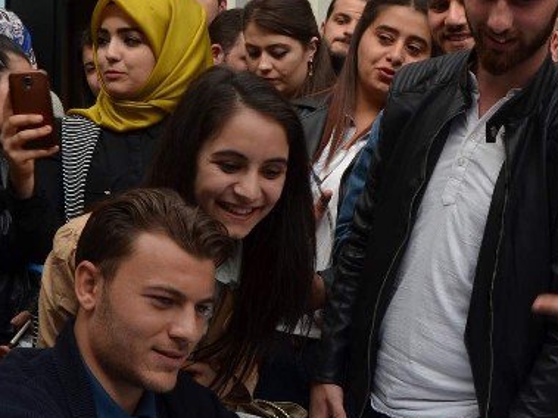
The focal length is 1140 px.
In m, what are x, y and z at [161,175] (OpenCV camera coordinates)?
(-0.26, -0.07, 2.53)

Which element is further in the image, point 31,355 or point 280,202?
point 280,202

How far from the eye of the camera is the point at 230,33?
4.46 m

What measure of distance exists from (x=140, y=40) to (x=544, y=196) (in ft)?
4.88

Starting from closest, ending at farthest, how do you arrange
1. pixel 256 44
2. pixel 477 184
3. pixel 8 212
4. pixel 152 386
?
pixel 152 386 → pixel 477 184 → pixel 8 212 → pixel 256 44

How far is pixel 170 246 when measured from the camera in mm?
1883

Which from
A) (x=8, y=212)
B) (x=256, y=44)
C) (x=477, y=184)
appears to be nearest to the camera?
(x=477, y=184)

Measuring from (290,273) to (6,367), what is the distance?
0.89 m

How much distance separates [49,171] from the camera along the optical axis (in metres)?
3.09

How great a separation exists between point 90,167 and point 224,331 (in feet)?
2.84

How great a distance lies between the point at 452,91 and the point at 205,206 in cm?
58

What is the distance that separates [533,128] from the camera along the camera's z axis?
225 cm

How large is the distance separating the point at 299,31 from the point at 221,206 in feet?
4.52

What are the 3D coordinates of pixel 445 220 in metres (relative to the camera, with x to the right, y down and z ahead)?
(0.34, 0.02, 2.32)

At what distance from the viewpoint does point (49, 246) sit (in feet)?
9.91

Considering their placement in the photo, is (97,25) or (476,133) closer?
(476,133)

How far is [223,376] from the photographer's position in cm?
244

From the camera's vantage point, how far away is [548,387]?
2.13 m

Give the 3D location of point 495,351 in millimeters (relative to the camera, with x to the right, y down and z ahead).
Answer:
(428, 281, 2216)

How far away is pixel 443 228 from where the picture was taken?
2.32m

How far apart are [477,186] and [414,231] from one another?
17cm

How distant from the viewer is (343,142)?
3188 millimetres

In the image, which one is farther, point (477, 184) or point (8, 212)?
point (8, 212)
